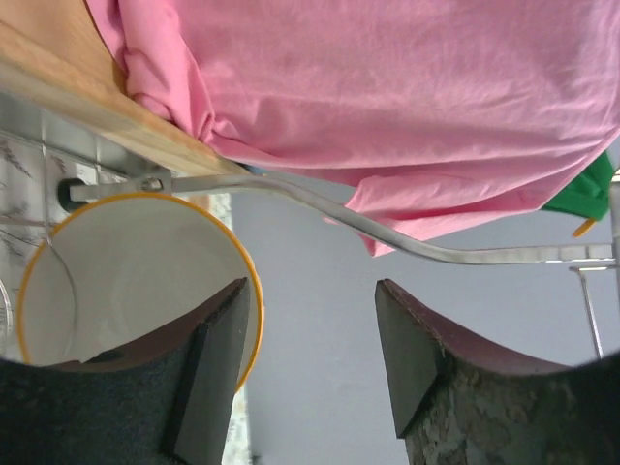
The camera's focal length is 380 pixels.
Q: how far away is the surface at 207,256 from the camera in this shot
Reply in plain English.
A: Approximately 178 mm.
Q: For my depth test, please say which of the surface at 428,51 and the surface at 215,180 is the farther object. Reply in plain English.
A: The surface at 428,51 is farther.
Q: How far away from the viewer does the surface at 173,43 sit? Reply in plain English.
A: Around 316 mm.
